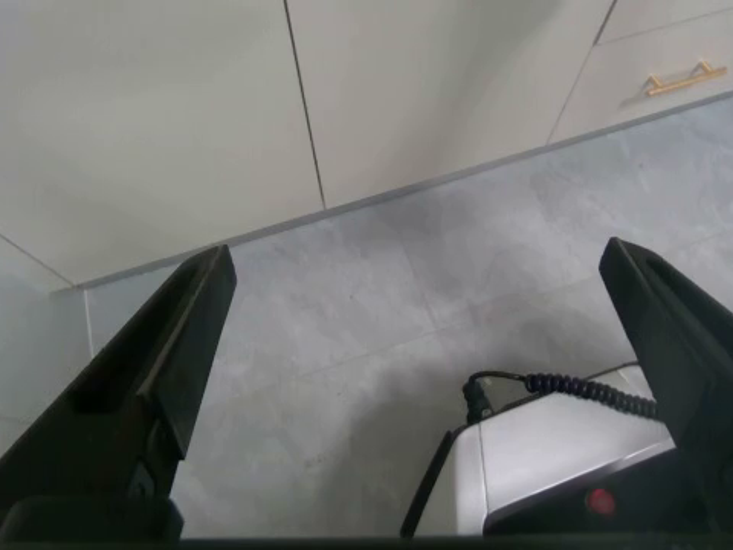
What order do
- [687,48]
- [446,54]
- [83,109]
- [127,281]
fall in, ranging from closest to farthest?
[83,109] < [446,54] < [687,48] < [127,281]

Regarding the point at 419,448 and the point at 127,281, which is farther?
the point at 127,281

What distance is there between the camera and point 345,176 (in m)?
0.747

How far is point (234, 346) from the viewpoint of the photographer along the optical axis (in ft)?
2.727

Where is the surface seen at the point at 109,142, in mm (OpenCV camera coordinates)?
(-277, -142, 547)

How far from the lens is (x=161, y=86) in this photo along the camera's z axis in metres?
0.506

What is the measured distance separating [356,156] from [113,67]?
1.079ft

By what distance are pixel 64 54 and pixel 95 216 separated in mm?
237

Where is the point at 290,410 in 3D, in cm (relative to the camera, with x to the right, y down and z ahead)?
(-11.9, 21.2, 78.7)

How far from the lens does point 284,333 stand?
0.839 metres

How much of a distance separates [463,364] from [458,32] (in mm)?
491

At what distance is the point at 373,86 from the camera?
60.3 centimetres

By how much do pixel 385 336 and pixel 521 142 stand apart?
0.395 meters

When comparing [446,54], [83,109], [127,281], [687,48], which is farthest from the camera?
[127,281]

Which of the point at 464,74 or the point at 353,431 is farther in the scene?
the point at 353,431

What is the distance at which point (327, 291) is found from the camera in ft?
2.845

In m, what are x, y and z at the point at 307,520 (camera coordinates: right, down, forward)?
(-0.085, 0.354, 0.717)

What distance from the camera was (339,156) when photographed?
0.701 m

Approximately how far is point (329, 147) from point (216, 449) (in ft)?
1.575

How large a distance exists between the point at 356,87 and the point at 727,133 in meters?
0.837

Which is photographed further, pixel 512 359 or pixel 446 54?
pixel 512 359

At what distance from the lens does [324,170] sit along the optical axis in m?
0.718

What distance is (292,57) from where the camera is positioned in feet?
1.732
